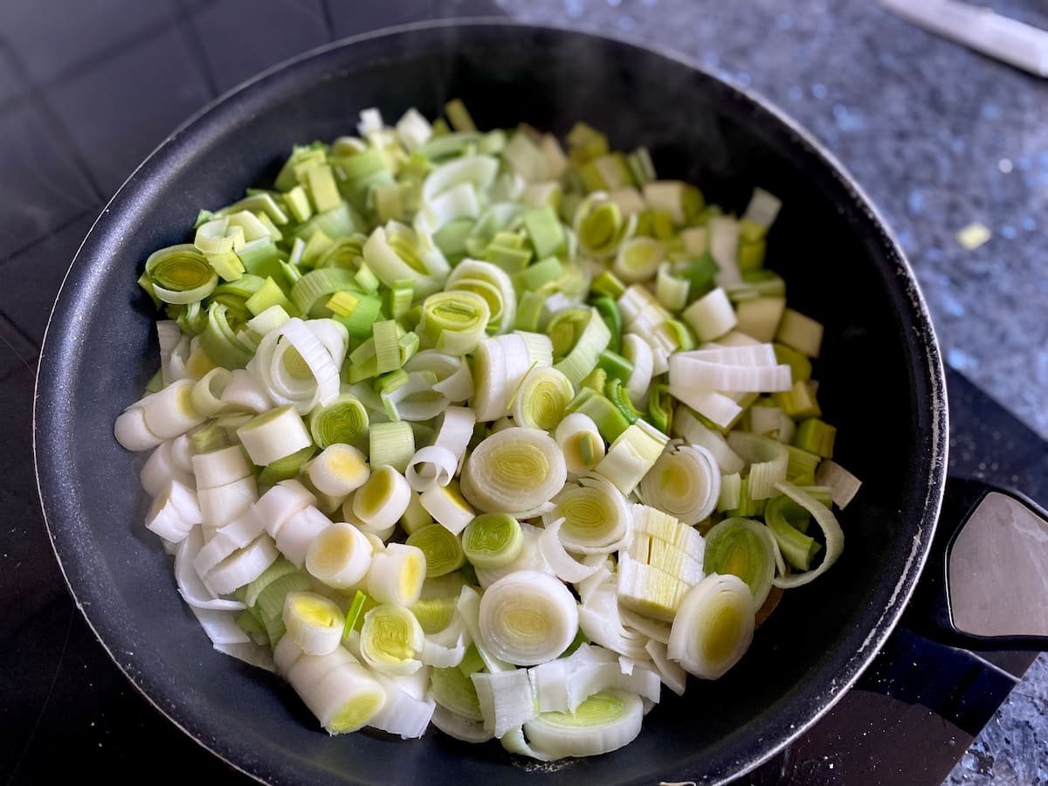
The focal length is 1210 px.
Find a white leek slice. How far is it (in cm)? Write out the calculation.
Position in the image: (727, 375)
Edge pixels: (670, 368), (792, 382)
Span in the image = sqrt((792 - 670)^2 + (382 - 368)^2) = 123 px
Physical span: about 3.7 cm
Depth = focal length * physical span / span in the image = 1210 * 3.7 / 123 = 36.4 cm
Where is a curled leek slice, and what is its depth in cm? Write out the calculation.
Position in the image: (588, 727)
Edge pixels: (530, 741), (644, 711)
Span in the image = sqrt((644 - 530)^2 + (741 - 711)^2) = 118 px
Physical span: about 3.1 cm
Depth = focal length * physical span / span in the image = 1210 * 3.1 / 118 = 31.8 cm
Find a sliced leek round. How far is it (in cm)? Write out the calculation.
Position in the image: (713, 625)
Edge pixels: (691, 672), (735, 575)
Span in the image = sqrt((735 - 691)^2 + (672 - 575)^2) = 107 px
Physical span: about 2.9 cm
Depth = focal length * physical span / span in the image = 1210 * 2.9 / 107 = 32.8 cm
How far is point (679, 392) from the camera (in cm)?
36.8
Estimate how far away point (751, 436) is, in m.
0.37
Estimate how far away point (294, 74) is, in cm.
37.3
